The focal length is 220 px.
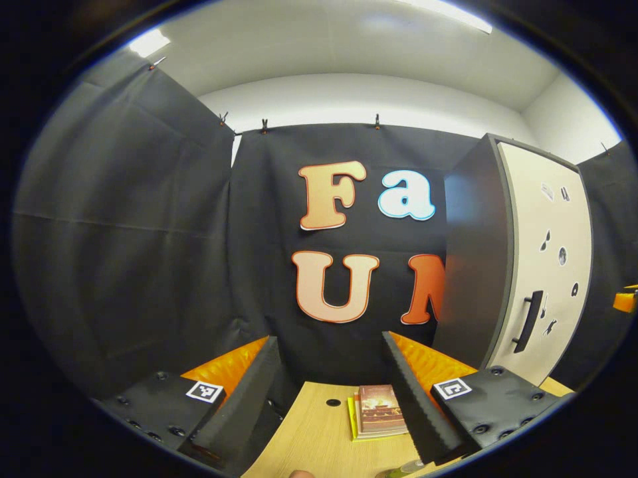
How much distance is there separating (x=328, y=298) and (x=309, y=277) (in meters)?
0.113

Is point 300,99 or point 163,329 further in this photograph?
point 300,99

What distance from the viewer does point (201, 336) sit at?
1.892ft

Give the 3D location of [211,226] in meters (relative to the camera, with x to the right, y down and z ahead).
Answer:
(-0.400, -0.055, 0.714)

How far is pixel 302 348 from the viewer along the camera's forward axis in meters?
0.769

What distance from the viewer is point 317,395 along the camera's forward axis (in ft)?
2.031

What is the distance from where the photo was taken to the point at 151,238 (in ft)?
1.464

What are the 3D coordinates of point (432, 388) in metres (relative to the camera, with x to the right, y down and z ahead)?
(0.052, 0.079, 0.064)

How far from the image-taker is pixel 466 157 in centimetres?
40.4

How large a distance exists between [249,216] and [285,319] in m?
0.498

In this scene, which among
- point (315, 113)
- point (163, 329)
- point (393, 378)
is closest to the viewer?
point (393, 378)

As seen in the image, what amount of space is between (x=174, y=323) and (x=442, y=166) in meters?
1.175

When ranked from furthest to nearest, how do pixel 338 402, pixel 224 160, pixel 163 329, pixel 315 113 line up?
1. pixel 315 113
2. pixel 224 160
3. pixel 338 402
4. pixel 163 329

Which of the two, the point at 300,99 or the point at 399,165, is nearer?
the point at 399,165

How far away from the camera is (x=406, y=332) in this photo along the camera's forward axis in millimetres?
668

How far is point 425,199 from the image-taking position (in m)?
0.719

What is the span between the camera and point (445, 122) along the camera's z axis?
107.8cm

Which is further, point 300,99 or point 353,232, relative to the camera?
point 300,99

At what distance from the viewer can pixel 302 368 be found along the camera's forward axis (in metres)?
0.766

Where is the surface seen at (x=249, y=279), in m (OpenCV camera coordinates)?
(-0.280, 0.182, 0.807)

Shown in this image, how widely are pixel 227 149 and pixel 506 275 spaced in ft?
3.409

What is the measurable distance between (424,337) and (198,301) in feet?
2.707

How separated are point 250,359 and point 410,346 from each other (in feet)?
0.342
